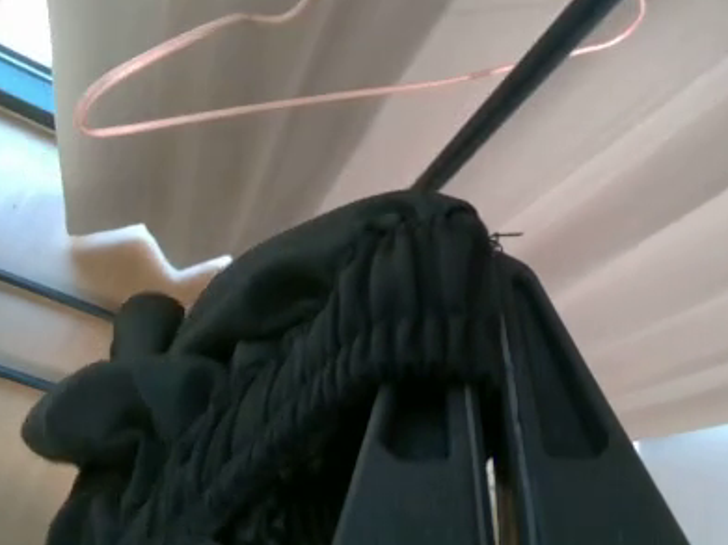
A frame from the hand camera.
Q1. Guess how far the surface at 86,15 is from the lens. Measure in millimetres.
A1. 807mm

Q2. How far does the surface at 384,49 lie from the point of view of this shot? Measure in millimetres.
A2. 717mm

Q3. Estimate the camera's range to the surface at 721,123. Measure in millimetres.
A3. 633mm

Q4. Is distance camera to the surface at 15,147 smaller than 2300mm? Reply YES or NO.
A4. YES

